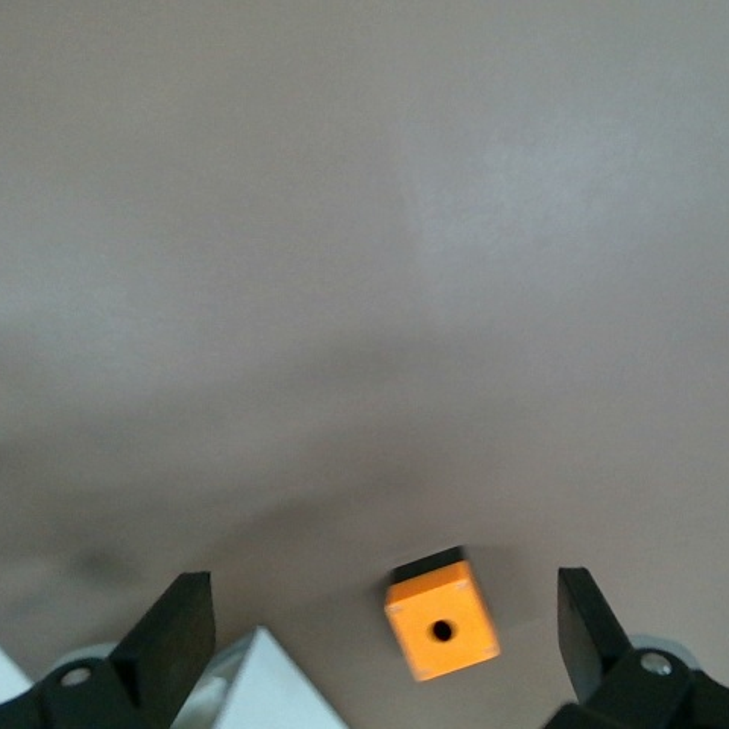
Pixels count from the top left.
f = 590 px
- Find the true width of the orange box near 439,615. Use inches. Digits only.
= 3.1
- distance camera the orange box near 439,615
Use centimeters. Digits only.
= 49.6
